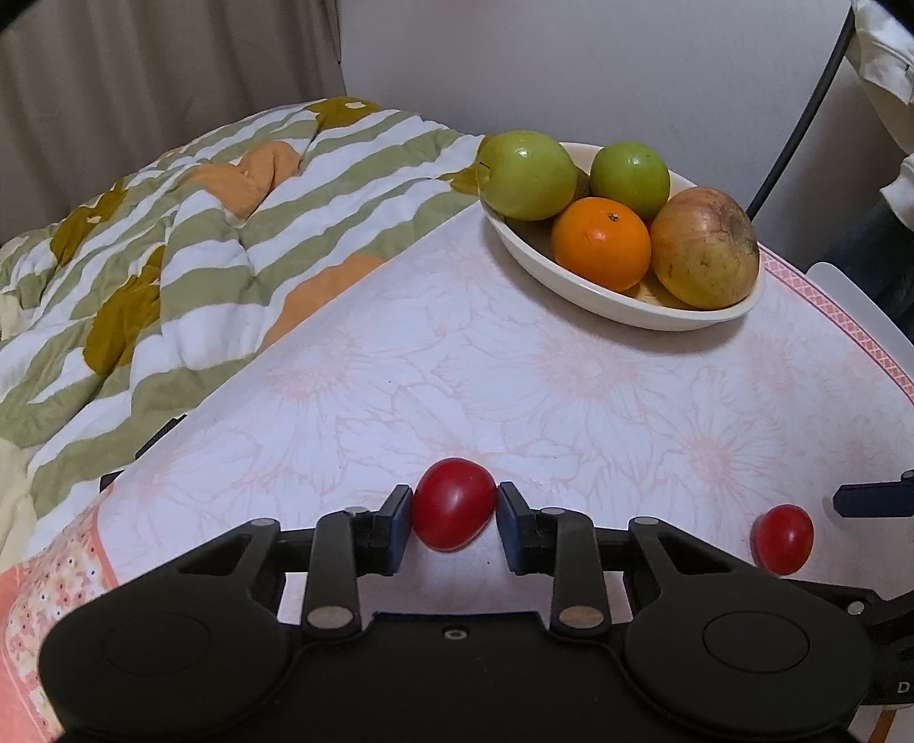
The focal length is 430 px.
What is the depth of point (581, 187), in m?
0.238
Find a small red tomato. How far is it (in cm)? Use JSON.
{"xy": [455, 494], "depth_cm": 14.8}
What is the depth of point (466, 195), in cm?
50.1
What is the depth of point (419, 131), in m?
0.710
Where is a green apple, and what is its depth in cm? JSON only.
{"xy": [525, 174], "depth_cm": 19.3}
